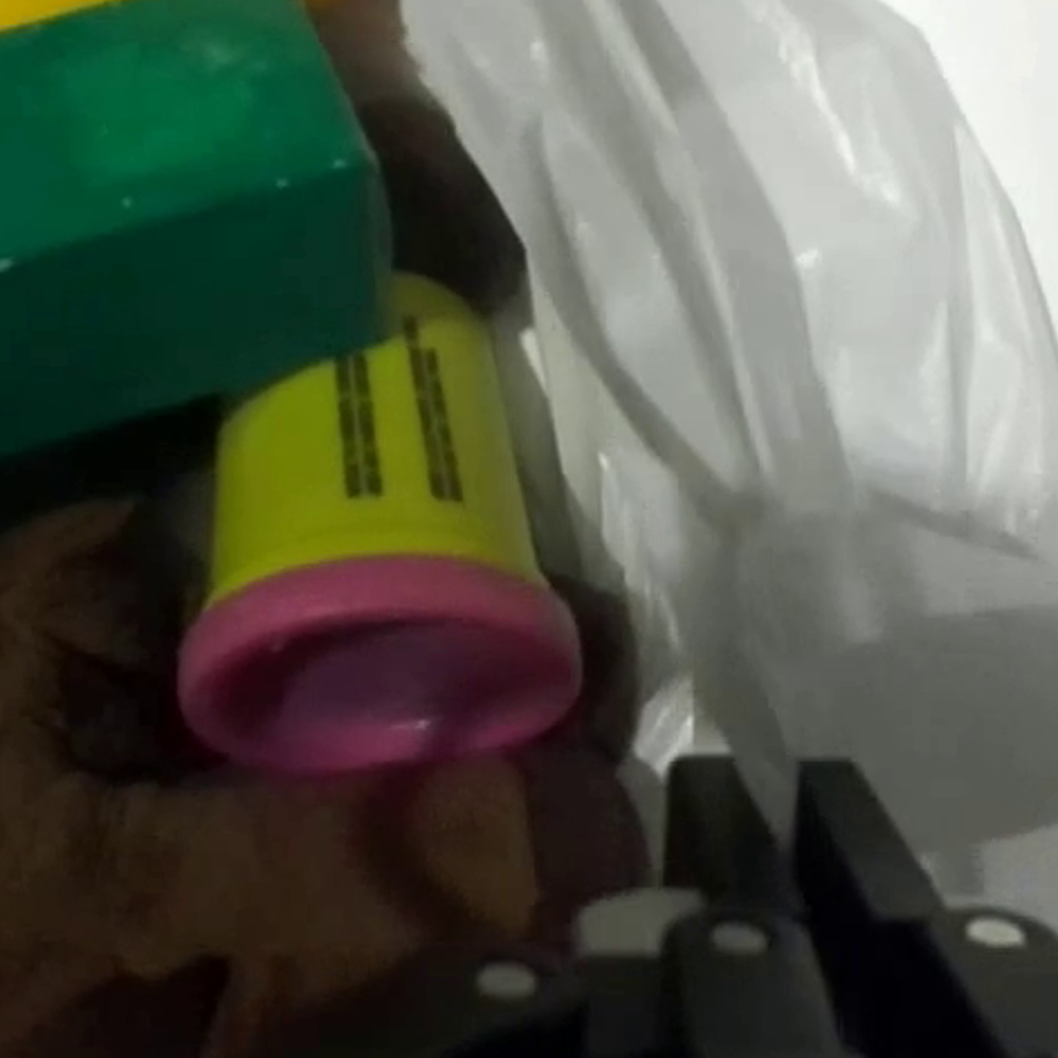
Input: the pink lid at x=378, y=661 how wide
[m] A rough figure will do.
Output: My estimate is 0.05 m.
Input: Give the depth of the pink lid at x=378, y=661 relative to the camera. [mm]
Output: Its depth is about 204 mm.
